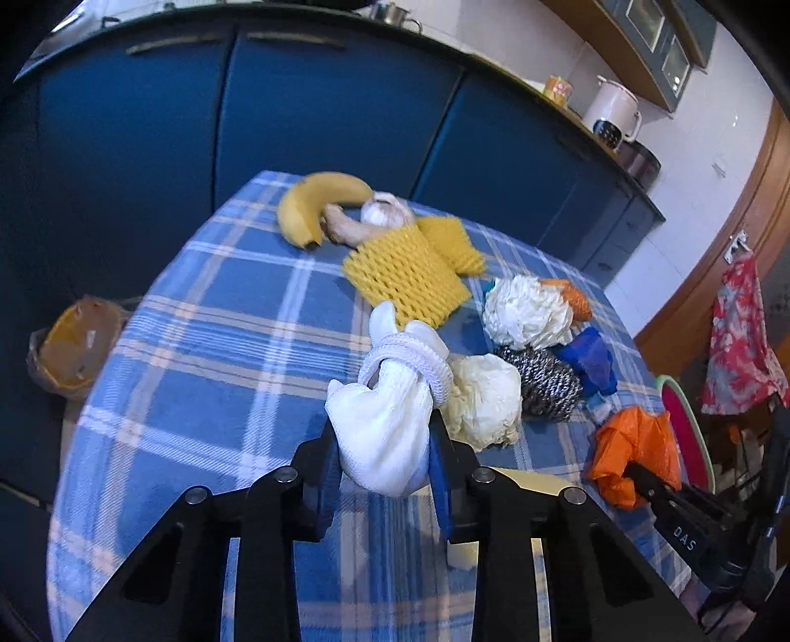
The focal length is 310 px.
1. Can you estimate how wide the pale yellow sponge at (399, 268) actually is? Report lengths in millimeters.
Around 78 mm.
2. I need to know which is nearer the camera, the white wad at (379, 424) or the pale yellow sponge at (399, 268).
The white wad.
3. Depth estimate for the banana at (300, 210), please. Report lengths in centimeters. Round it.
Around 22 cm.
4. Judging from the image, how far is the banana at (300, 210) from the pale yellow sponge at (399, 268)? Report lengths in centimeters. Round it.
Around 9 cm.
